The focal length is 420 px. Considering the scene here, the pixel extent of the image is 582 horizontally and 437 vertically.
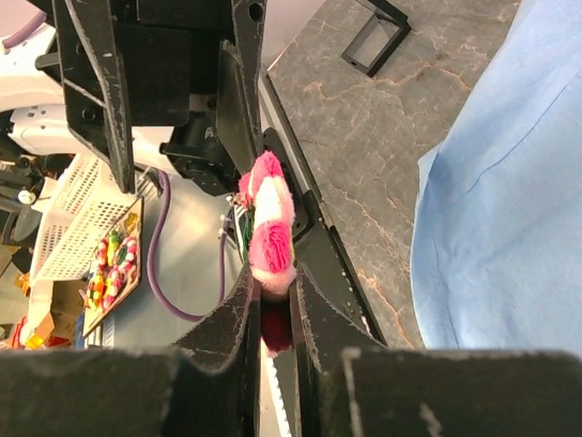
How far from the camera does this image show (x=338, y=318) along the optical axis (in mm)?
95

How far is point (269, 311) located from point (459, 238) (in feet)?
0.827

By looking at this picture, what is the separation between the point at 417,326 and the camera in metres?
0.333

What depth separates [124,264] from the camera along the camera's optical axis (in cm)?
73.6

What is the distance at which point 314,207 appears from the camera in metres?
0.473

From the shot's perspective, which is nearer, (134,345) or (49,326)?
(134,345)

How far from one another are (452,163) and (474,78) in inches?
3.90

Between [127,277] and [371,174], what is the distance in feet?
1.591

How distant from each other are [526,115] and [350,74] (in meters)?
0.250

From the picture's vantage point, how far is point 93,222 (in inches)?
33.20

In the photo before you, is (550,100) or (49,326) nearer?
(550,100)

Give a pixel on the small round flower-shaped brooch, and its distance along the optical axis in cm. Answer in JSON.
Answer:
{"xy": [270, 223], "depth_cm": 12.2}

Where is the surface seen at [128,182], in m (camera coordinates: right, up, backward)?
(-0.061, 0.014, -0.157)

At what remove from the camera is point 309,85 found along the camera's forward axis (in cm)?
57.4

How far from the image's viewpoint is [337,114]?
0.505 m

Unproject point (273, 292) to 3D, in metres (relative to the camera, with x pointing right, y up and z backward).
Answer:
(-0.005, -0.021, -0.119)

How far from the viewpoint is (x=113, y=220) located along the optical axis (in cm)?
85.1

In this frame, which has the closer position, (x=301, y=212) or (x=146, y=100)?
(x=146, y=100)
